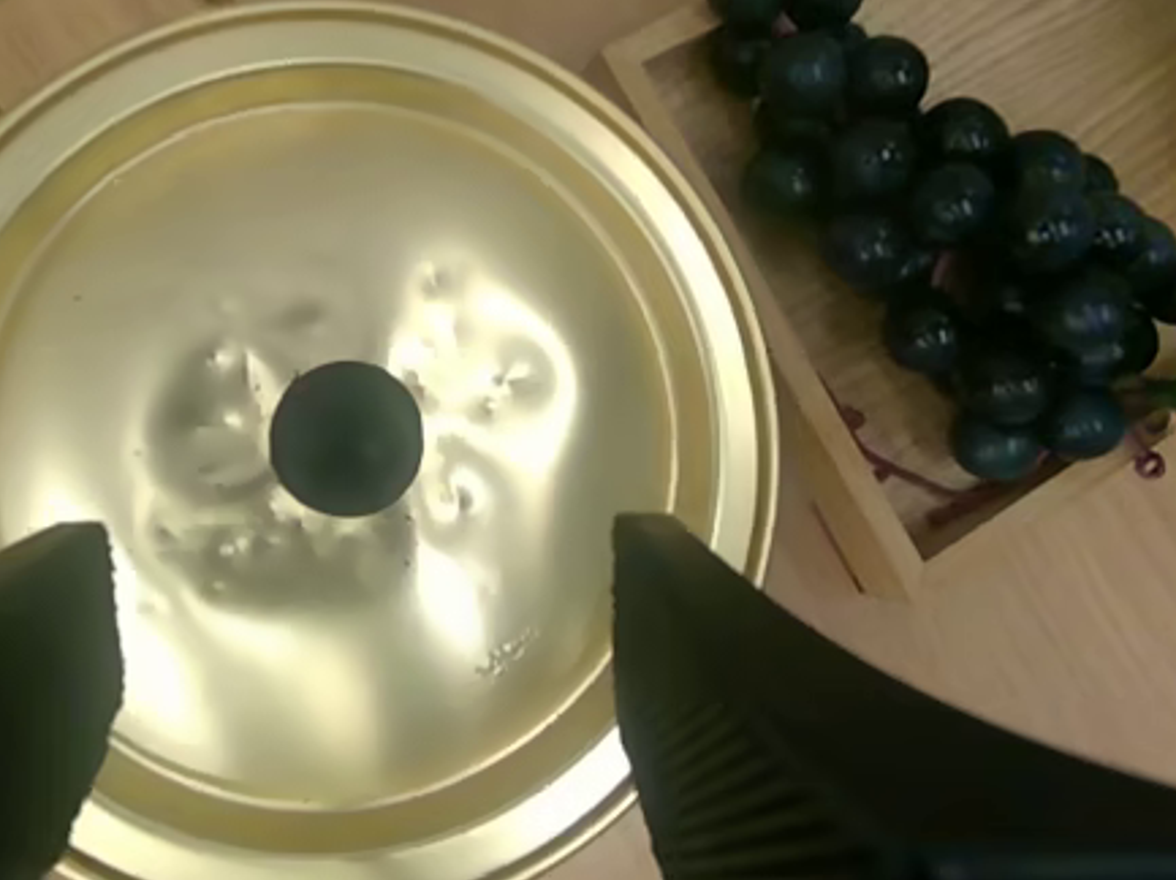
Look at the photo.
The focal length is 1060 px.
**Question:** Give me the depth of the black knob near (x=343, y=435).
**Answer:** Close to 6.7 inches.

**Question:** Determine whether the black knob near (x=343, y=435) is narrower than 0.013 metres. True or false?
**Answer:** false

